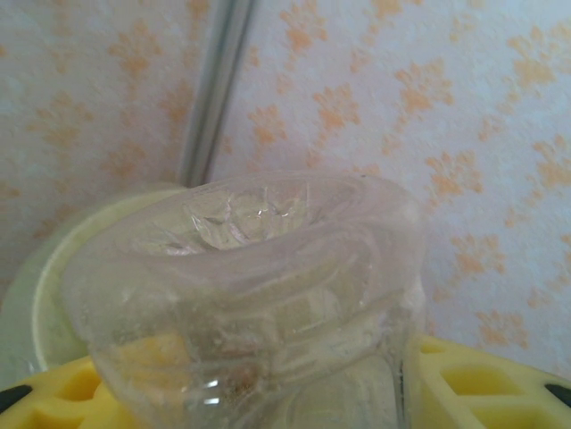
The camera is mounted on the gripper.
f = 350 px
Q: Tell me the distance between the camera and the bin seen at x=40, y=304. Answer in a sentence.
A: Seen from the camera, the bin seen at x=40, y=304 lies at a depth of 22.6 cm.
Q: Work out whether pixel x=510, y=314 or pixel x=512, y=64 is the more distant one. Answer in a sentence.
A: Of pixel x=510, y=314 and pixel x=512, y=64, the one with the larger depth is pixel x=510, y=314.
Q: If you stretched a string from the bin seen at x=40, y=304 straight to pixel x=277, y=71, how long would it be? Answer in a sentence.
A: Going straight from the bin seen at x=40, y=304 to pixel x=277, y=71 covers 32.8 cm.
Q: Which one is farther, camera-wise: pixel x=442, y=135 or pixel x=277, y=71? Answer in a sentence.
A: Depth comparison of pixel x=442, y=135 and pixel x=277, y=71: the farther is pixel x=277, y=71.
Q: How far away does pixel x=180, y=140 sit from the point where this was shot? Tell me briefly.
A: Pixel x=180, y=140 is at a depth of 46.1 cm.
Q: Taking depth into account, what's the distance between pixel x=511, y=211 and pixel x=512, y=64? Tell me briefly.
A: The distance from pixel x=511, y=211 to pixel x=512, y=64 is 13.6 cm.
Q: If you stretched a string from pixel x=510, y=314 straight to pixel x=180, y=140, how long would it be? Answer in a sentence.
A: Measured in 3D, the distance from pixel x=510, y=314 to pixel x=180, y=140 is 44.3 cm.
